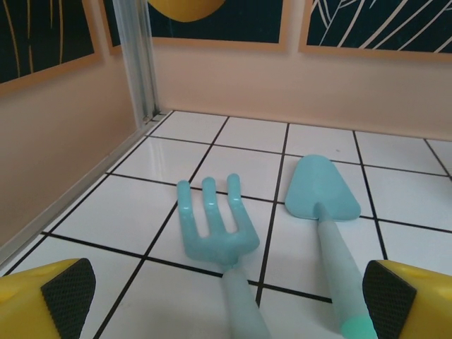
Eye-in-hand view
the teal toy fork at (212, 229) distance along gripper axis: 13.8 centimetres
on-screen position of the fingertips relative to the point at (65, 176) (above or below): Below
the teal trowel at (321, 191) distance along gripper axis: 18.0 centimetres
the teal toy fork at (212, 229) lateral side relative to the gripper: Left
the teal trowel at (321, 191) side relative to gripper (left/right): Right
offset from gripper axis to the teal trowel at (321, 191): 9.7 centimetres to the right, then 7.4 centimetres down
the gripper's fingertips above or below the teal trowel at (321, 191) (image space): Below
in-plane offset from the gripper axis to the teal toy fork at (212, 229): 1.4 centimetres to the left, then 9.1 centimetres down
